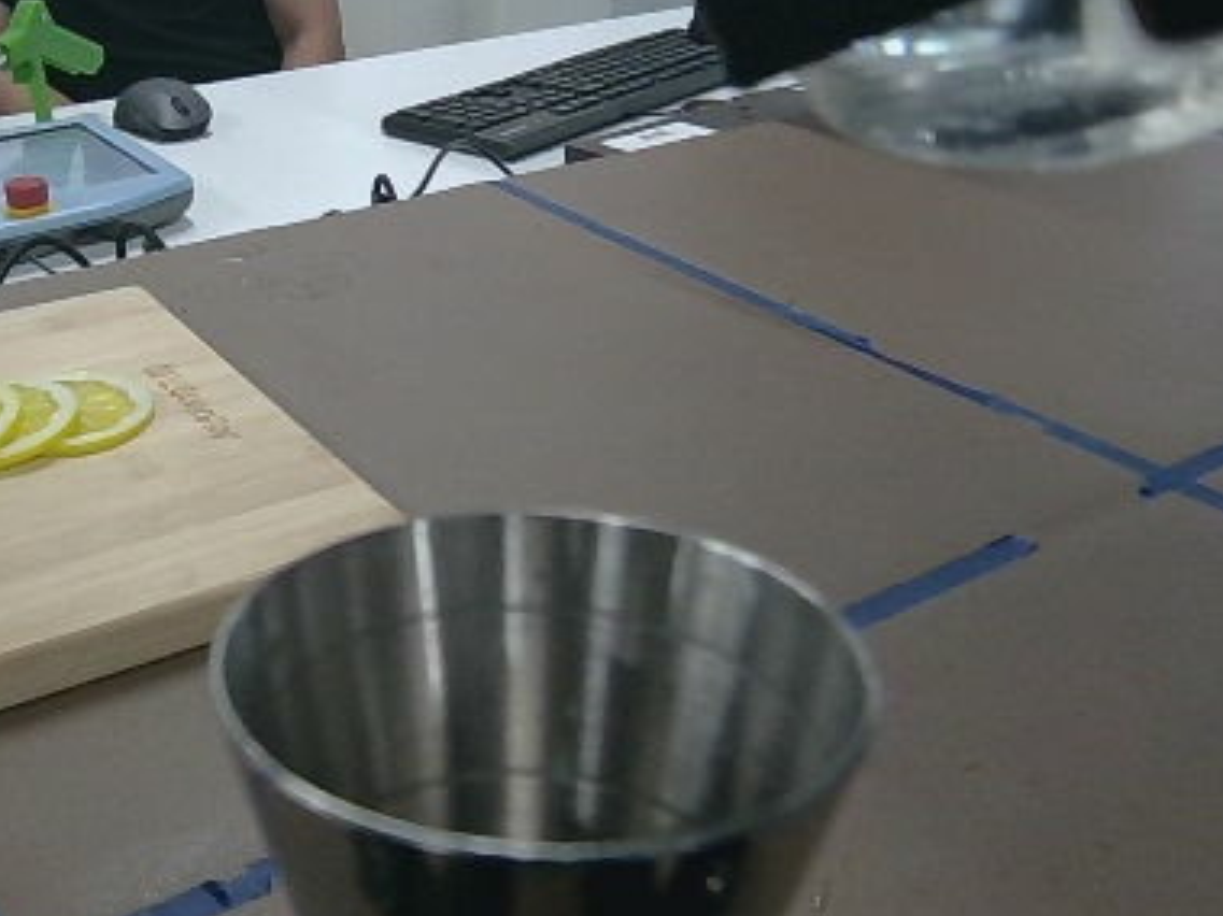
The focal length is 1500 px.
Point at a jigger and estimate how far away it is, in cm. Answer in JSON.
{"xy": [550, 746], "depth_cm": 13.6}
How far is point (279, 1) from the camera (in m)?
1.772
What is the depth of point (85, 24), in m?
1.745
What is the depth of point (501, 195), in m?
0.795
